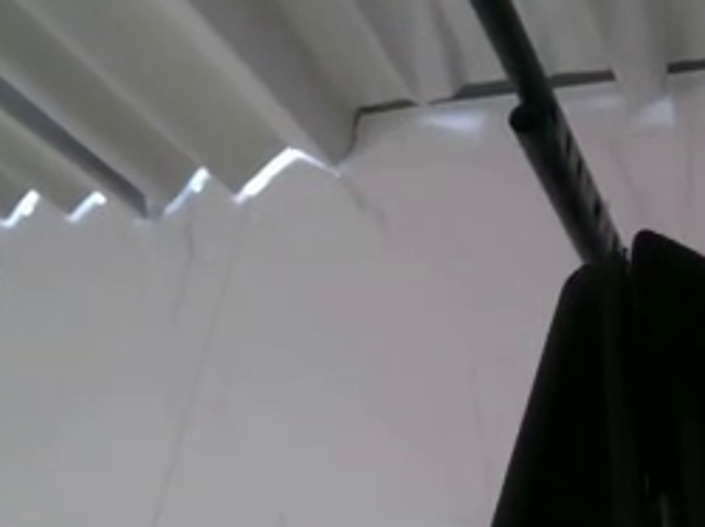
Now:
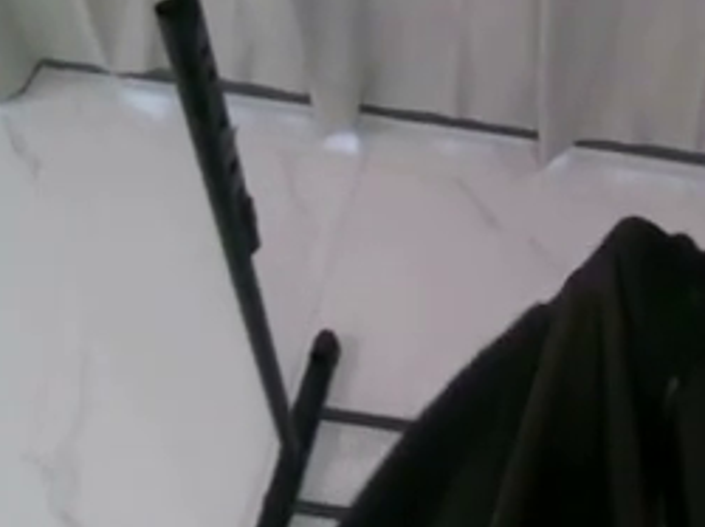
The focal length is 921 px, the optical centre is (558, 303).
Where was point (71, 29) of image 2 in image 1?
[375, 74]
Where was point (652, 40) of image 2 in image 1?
out of view
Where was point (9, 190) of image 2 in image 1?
[365, 249]
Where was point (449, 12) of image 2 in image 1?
out of view
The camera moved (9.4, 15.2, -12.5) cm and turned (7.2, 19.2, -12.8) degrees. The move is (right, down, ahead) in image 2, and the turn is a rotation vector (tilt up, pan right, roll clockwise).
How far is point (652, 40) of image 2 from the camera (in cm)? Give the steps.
Same point in image 1: out of view, so can't triangulate
Estimated depth ≈ 150.9 cm
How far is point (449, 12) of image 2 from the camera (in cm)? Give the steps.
Same point in image 1: out of view, so can't triangulate
Estimated depth ≈ 150.3 cm
